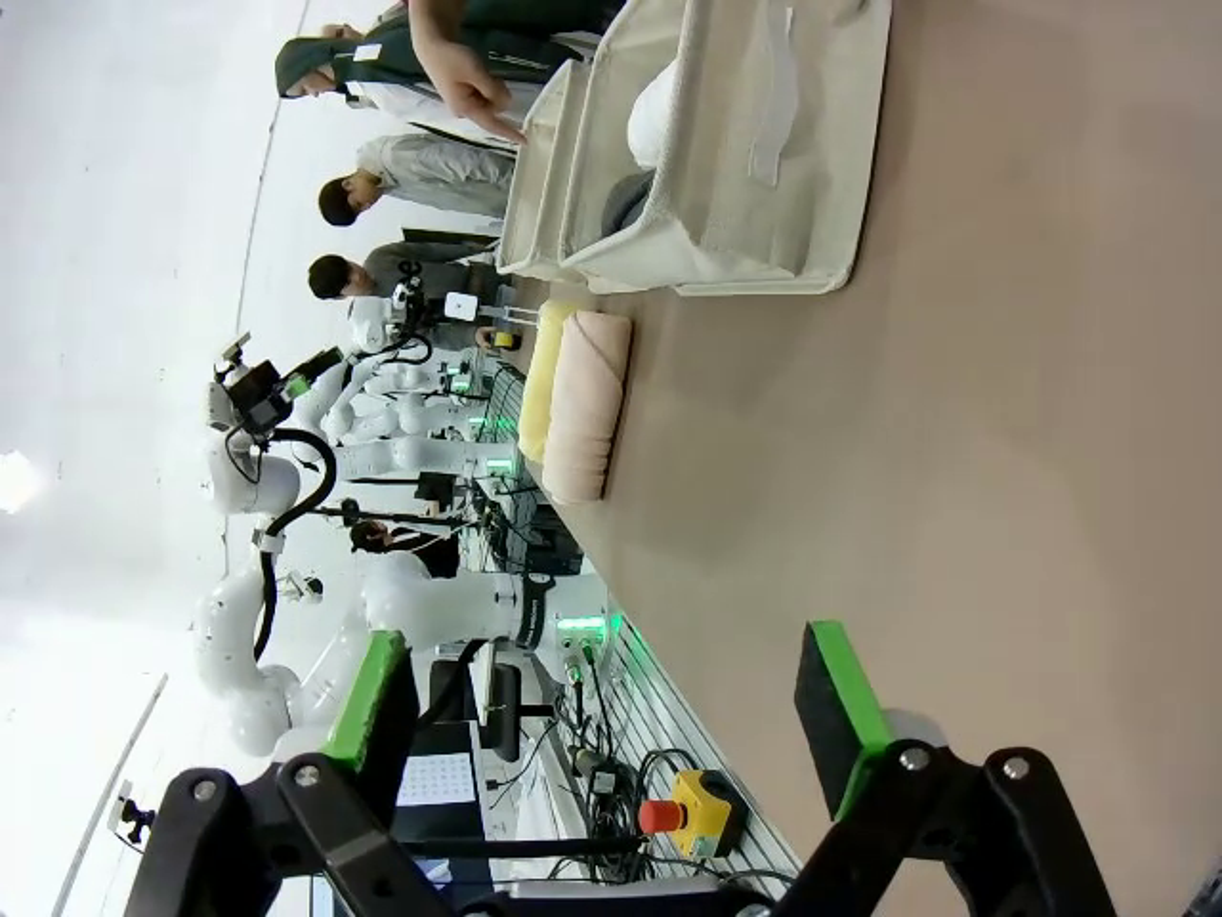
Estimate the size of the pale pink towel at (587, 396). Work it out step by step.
Physical size ≈ 21.1 cm
Edges: (572, 502), (599, 313)
Apparent size = √((599 - 572)² + (502 - 313)²) = 191 px
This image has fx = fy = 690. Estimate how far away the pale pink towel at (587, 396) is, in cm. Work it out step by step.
Depth = focal length × physical size / apparent size = 690 × 21.1 / 191 = 76.2 cm
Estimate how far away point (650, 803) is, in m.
0.682
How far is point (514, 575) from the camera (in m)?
1.134
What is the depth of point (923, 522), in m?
0.309
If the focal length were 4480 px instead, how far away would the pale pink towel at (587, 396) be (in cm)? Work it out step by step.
Depth = focal length × physical size / apparent size = 4480 × 21.1 / 191 = 494.9 cm
